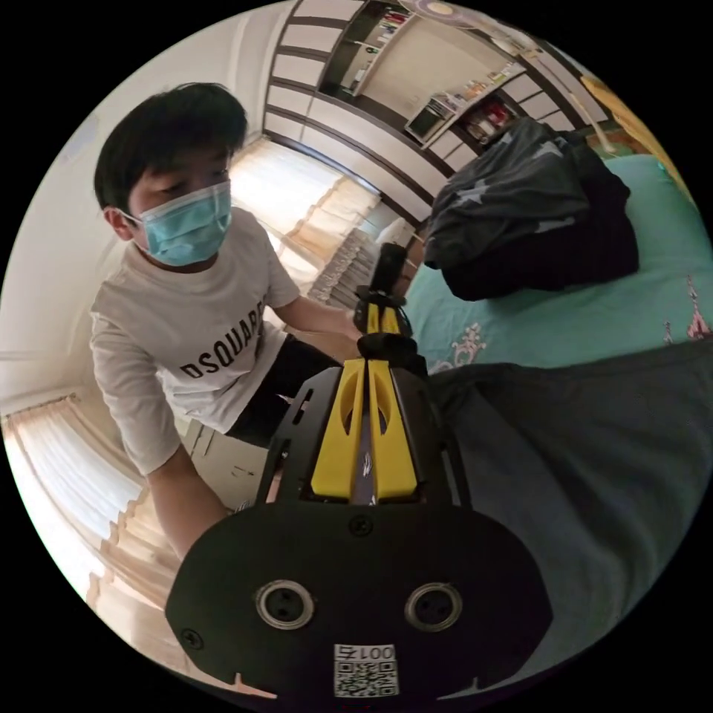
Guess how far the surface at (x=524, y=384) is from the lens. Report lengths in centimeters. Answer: 21.7 centimeters.
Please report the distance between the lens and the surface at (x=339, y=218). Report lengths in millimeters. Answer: 2276 millimeters.
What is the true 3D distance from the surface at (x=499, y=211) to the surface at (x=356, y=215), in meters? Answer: 2.706 meters.
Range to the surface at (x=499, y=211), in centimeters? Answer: 20.4 centimeters.
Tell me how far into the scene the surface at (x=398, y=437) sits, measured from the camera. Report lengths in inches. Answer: 3.0 inches.
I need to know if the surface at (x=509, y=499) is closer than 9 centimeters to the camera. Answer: No.
